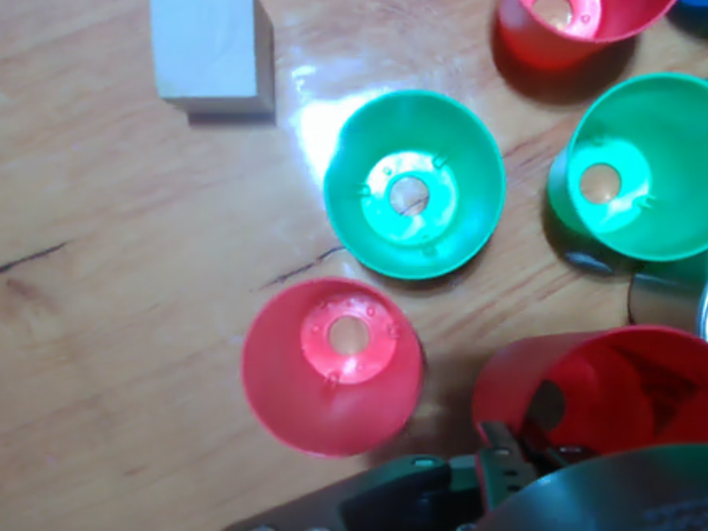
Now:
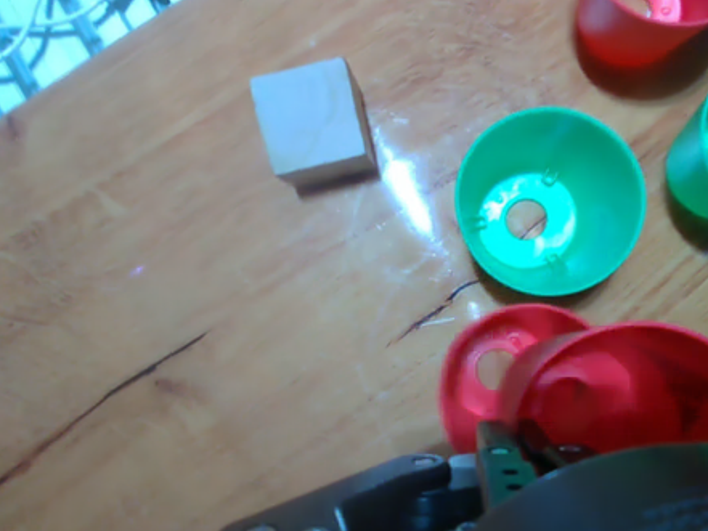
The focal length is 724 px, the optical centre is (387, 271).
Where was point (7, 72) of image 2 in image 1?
out of view
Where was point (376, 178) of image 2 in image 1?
[271, 122]
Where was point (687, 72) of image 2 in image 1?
[592, 85]
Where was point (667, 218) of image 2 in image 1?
[538, 224]
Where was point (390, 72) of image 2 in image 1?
[306, 18]
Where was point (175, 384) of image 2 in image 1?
[28, 288]
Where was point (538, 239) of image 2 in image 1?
[417, 218]
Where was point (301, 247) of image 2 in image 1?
[181, 176]
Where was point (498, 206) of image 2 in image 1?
[385, 177]
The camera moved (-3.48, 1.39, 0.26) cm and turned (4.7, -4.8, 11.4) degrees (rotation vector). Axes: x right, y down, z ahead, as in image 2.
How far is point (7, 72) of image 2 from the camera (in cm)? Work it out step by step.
In image 1: out of view, so can't triangulate
Estimated depth ≈ 41.6 cm
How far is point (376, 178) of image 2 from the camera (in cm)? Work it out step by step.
In image 1: (271, 122)
Lens distortion: small
Without the rotation = (271, 122) rotated by (-4.7, 4.8, -11.4) degrees = (313, 203)
Shift in x = 313 - 376 = -63 px
Pixels from centre = 313 - 387 = -74 px
Depth = (focal length × move right - pixels from centre × move ahead) / shift = (724 × (-3.48) - (-74) × 0.26) / (-63) = (-2519.52 - (-19.24)) / (-63) = -2500.28 / (-63) = 39.7 cm
